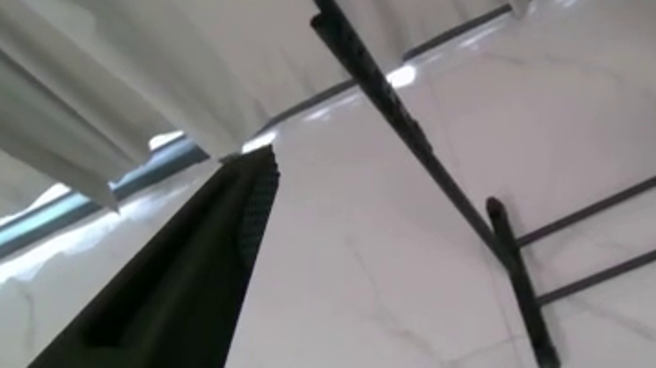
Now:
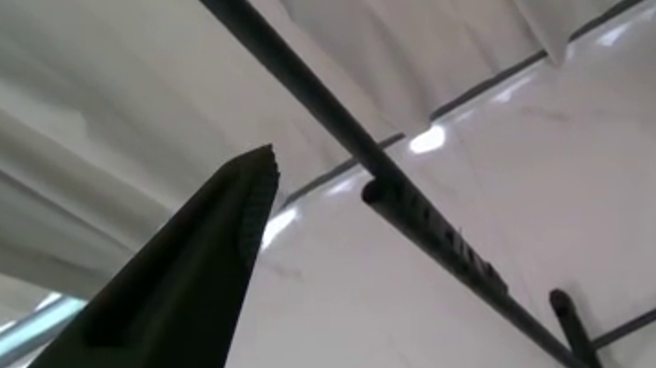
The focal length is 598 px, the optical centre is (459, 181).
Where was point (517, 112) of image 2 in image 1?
[481, 57]
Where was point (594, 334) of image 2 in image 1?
[519, 234]
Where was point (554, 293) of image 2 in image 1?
[490, 200]
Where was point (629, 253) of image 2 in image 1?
[559, 173]
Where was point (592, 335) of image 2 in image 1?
[517, 235]
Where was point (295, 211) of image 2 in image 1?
[276, 133]
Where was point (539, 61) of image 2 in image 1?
[504, 14]
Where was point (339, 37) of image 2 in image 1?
out of view
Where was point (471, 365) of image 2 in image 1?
[415, 260]
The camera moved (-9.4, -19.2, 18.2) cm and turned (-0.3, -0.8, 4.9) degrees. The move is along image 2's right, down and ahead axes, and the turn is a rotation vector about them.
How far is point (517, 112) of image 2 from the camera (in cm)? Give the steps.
In image 1: (481, 57)
Lens distortion: small
Without the rotation = (481, 57) rotated by (0.3, 0.8, -4.9) degrees = (479, 52)
Disparity in y = 52 − 112 = -60 px
Pixels from centre = 52 − 181 = -129 px
Depth = (focal length × move down − pixels from centre × move ahead) / disparity = (598 × (-19.2) − (-129) × 18.2) / (-60) = (-11481.6 − (-2347.8)) / (-60) = -9133.8 / (-60) = 152.2 cm
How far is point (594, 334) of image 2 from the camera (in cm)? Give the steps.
In image 1: (519, 234)
Lens distortion: small
Without the rotation = (519, 234) rotated by (0.3, 0.8, -4.9) degrees = (532, 225)
Disparity in y = 225 − 334 = -109 px
Pixels from centre = 225 − 181 = 44 px
Depth = (focal length × move down − pixels from centre × move ahead) / disparity = (598 × (-19.2) − 44 × 18.2) / (-109) = (-11481.6 − 800.8) / (-109) = -12282.4 / (-109) = 112.7 cm
